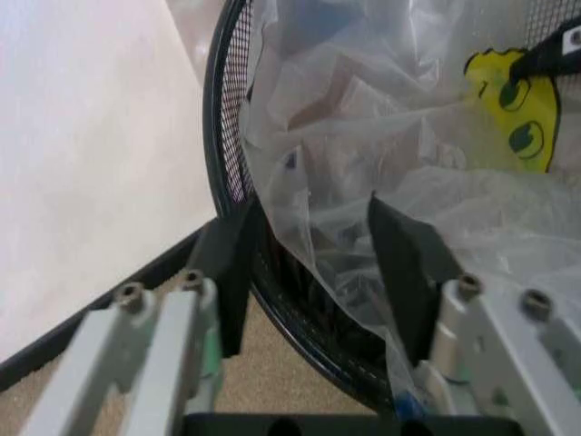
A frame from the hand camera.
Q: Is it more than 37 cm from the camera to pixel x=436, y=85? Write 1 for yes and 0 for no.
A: 0
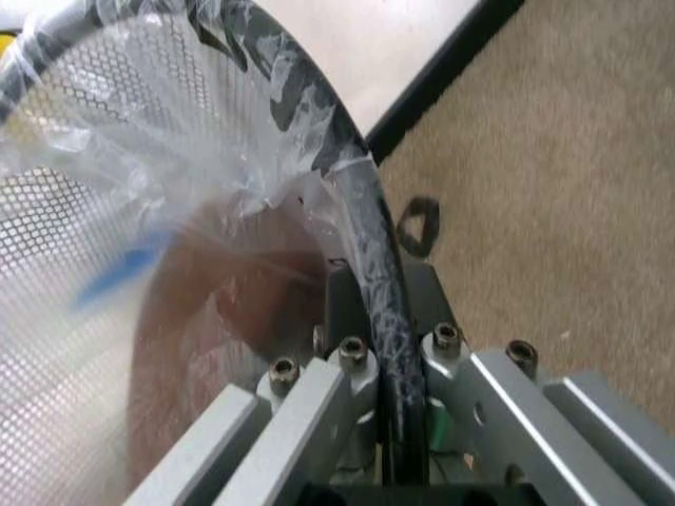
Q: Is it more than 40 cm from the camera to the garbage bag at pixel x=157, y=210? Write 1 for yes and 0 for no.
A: 0
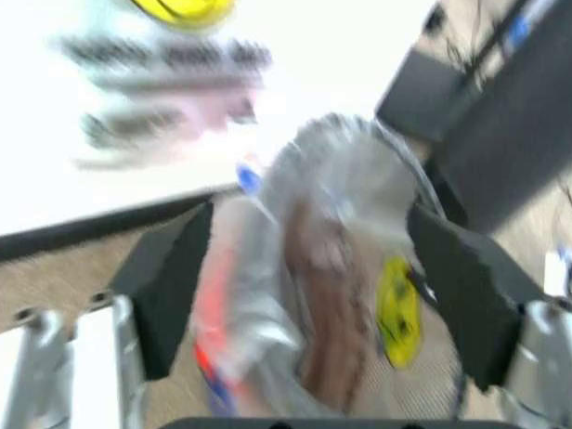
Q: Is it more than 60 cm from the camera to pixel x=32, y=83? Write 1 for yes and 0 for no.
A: 0
